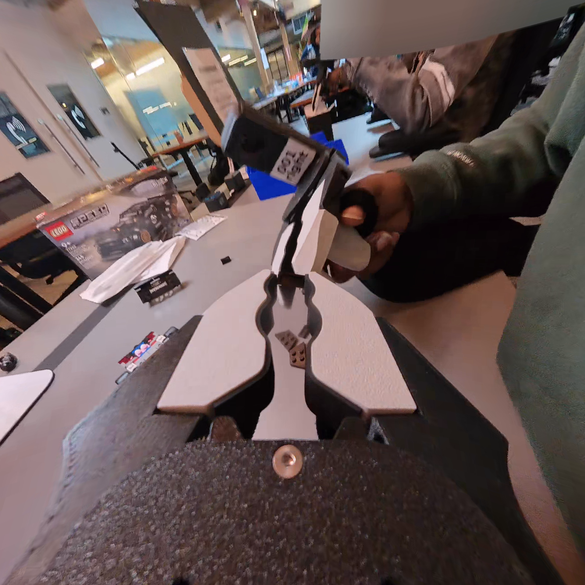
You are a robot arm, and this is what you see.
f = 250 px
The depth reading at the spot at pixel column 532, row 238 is 25.5 cm.
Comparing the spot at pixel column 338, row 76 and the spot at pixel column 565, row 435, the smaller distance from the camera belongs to the spot at pixel column 565, row 435.
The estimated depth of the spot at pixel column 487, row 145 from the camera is 25.5 cm.
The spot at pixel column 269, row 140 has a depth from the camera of 21.2 cm.
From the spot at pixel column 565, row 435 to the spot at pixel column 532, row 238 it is 21.2 cm.
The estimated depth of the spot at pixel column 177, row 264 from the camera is 49.6 cm.
